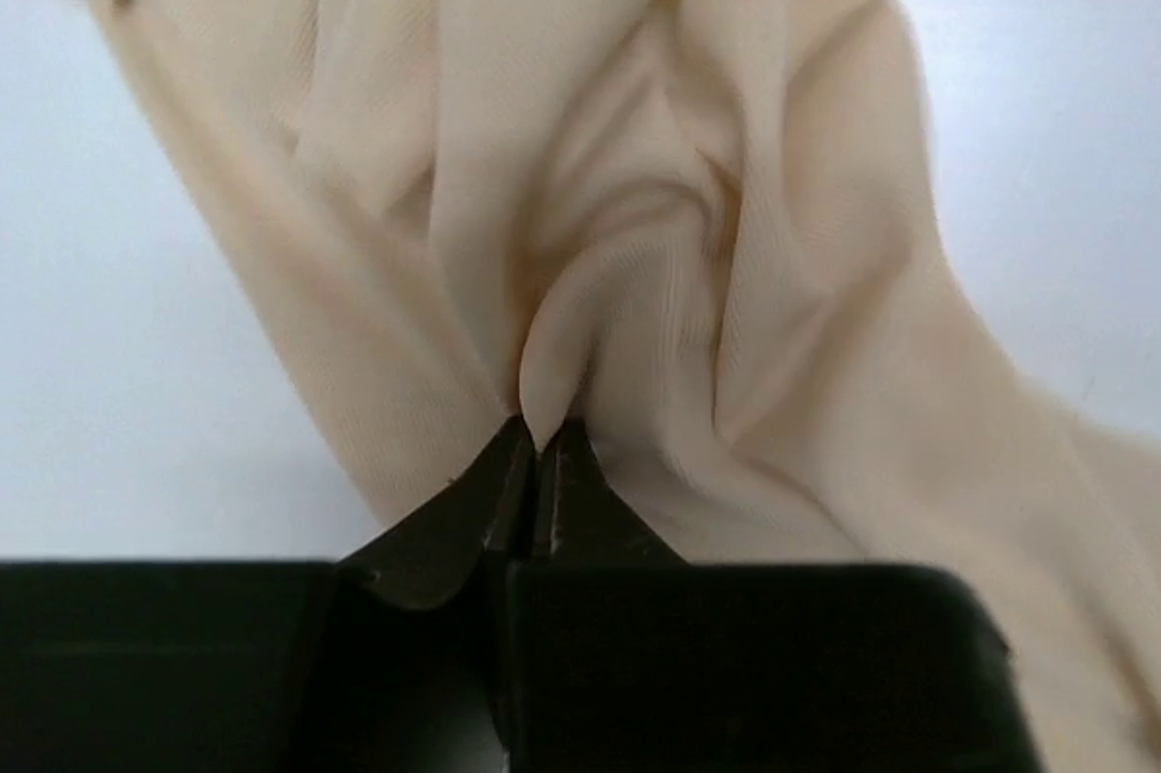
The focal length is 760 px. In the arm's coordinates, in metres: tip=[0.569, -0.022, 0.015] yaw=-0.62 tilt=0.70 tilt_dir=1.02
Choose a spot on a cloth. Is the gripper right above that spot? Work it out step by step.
Cloth: at (539, 150)
Where the gripper would land: (543, 437)
Gap right in the image ≈ 0.002 m
Gap up in the image ≈ 0.054 m
Image right, in the arm's axes = (cos(yaw), sin(yaw)) = (cos(-0.62), sin(-0.62)) = (0.814, -0.581)
Image up, in the arm's axes = (-sin(yaw), cos(yaw)) = (0.581, 0.814)
Move = gap right × image right + gap up × image up = 0.002 × (0.814, -0.581) + 0.054 × (0.581, 0.814) = (0.033, 0.043) m
Target = tip + move = (0.569, -0.022) + (0.033, 0.043) = (0.602, 0.021) m
Distance to move = √(0.033² + 0.043²) = 0.054 m
Lined up (within 0.02 m)? 0.054 ≥ 0.02, so no
